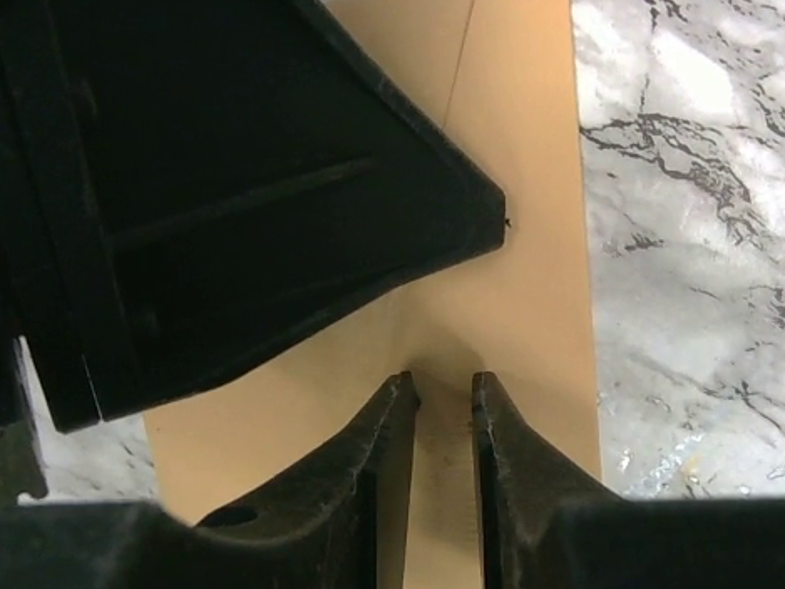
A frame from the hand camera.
Would a move to the left bring the gripper in line with the envelope at (529, 148)? No.
Still short of the envelope at (529, 148) after the jaws advance 6 centimeters straight ahead? No.
